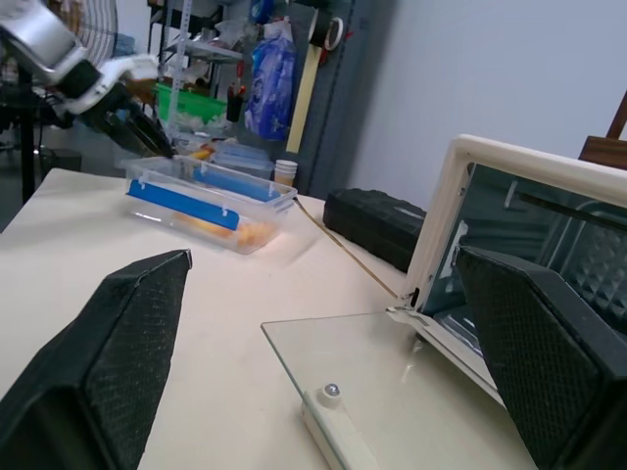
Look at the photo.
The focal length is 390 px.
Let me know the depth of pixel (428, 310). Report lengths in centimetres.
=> 35.2 cm.
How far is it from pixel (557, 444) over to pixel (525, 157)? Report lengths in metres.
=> 0.239 m.
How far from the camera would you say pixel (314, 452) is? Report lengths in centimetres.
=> 22.6 cm.
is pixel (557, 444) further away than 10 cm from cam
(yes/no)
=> No.
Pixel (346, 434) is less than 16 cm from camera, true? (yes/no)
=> No.
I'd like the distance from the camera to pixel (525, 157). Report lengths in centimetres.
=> 26.1 cm.
